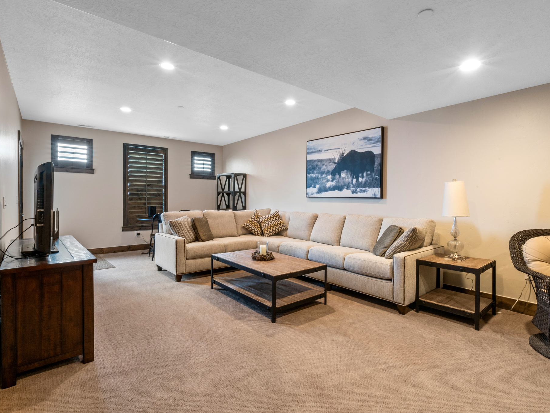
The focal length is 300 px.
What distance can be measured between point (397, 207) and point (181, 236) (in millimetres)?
3116

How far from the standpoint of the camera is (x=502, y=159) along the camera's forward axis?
3.09 m

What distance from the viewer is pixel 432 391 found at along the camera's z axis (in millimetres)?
1775

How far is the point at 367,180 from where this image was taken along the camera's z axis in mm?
4340

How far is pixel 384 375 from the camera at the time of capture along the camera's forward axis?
1.95 metres

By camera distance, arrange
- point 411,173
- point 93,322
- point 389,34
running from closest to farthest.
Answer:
point 389,34
point 93,322
point 411,173

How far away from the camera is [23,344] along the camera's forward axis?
1.94m

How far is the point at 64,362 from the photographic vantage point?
216 cm

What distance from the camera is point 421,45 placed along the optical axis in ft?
7.04

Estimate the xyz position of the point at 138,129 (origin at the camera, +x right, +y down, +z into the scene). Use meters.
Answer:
(-2.72, -1.52, 6.08)

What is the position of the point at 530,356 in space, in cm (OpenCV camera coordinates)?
(190, 111, 215)

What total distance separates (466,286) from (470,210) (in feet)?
2.90

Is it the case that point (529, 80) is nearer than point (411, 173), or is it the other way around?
point (529, 80)

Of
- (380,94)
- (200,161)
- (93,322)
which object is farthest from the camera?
(200,161)

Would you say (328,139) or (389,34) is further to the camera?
(328,139)

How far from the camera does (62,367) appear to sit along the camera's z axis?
2.10 metres

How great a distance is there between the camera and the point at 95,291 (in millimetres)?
3740

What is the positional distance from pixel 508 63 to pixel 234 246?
3.89 metres

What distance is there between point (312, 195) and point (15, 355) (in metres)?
4.15

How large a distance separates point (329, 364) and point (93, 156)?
5.97m

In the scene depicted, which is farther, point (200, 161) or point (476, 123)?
point (200, 161)

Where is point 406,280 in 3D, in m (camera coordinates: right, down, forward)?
(1.32, 0.75, 2.96)

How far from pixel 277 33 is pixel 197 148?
570 centimetres
